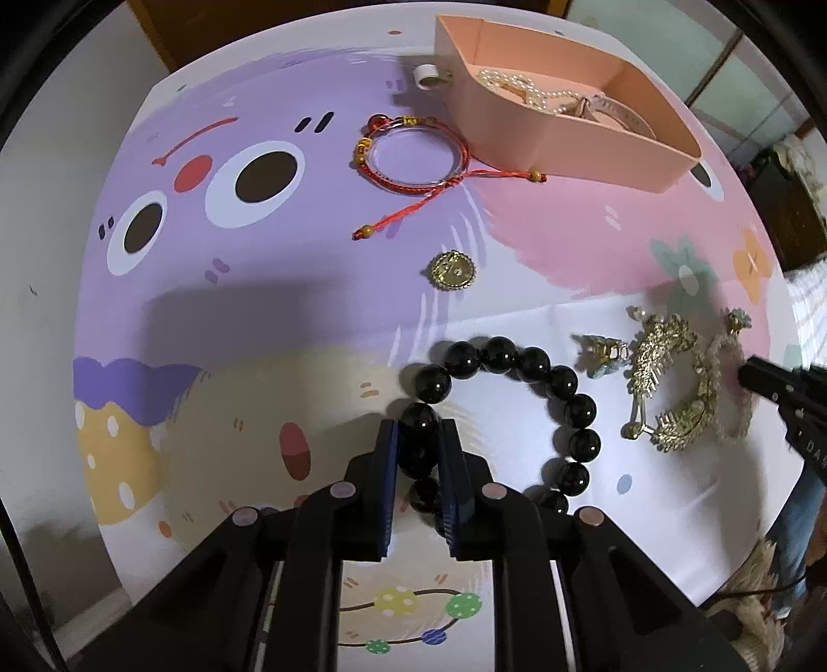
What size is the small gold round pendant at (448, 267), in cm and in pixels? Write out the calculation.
Physical size ≈ 1.9 cm
Edges: (440, 253), (462, 289)
Apparent size = √((462 − 440)² + (289 − 253)²) = 42 px
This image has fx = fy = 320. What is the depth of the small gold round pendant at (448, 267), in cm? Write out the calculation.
Distance = focal length × physical size ÷ apparent size = 320 × 1.9 ÷ 42 = 14.5 cm
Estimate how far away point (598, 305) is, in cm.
14.0
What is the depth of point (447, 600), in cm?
11.6
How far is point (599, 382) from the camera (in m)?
0.134
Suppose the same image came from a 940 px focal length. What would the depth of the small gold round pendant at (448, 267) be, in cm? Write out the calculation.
Distance = focal length × physical size ÷ apparent size = 940 × 1.9 ÷ 42 = 42.5 cm
